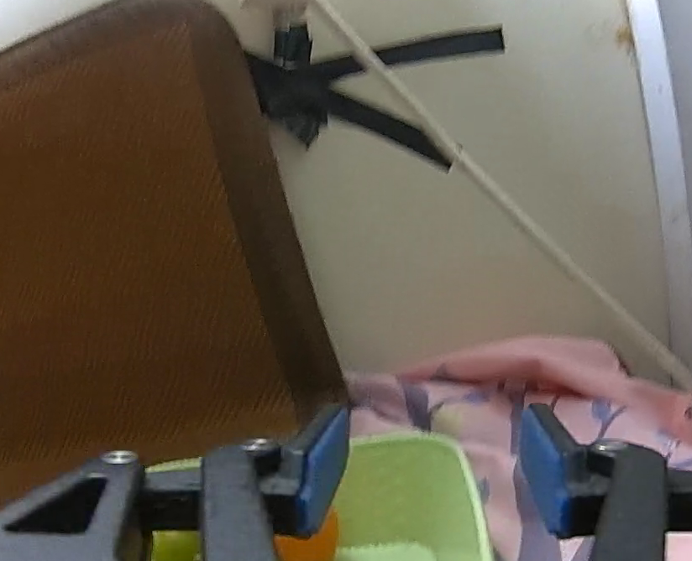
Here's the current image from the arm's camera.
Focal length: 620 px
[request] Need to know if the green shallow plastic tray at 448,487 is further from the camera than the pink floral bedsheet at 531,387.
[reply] No.
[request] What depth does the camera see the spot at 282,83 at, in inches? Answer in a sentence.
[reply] The distance between the lens and the spot at 282,83 is 15.9 inches.
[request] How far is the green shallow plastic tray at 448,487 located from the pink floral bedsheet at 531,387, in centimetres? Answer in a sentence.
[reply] distance from the green shallow plastic tray at 448,487 to the pink floral bedsheet at 531,387 is roughly 16.0 centimetres
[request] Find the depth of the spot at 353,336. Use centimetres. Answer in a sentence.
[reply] The spot at 353,336 sits 42.9 centimetres from the camera.
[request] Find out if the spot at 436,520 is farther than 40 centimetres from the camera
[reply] No.
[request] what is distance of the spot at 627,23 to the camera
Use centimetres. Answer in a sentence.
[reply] From the viewpoint of this photo, the spot at 627,23 is 40.8 centimetres away.
